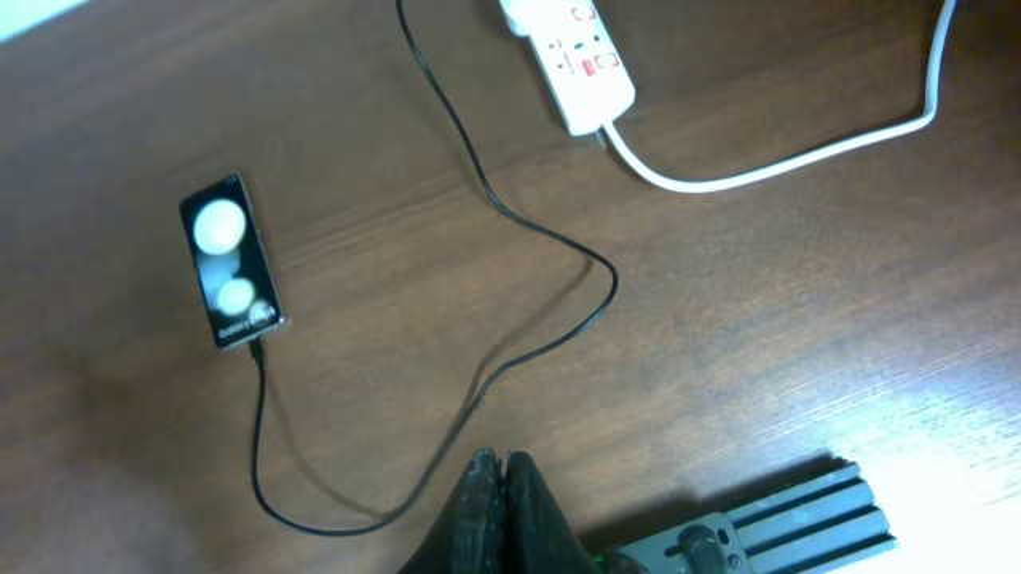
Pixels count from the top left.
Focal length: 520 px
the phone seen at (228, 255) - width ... 7 cm
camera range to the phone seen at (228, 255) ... 50 cm
